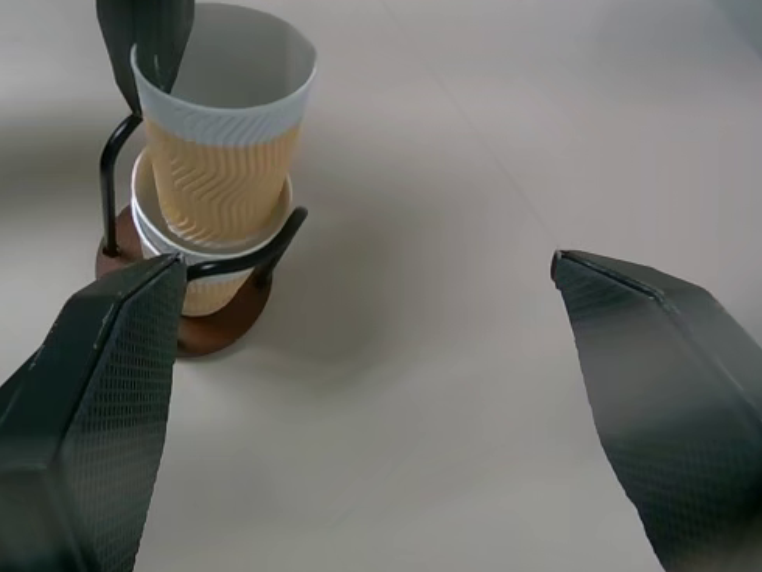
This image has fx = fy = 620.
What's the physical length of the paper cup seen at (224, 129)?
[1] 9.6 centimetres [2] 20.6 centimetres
1

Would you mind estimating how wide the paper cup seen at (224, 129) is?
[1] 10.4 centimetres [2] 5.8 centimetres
2

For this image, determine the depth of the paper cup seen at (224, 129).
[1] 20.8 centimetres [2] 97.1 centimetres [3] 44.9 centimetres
1

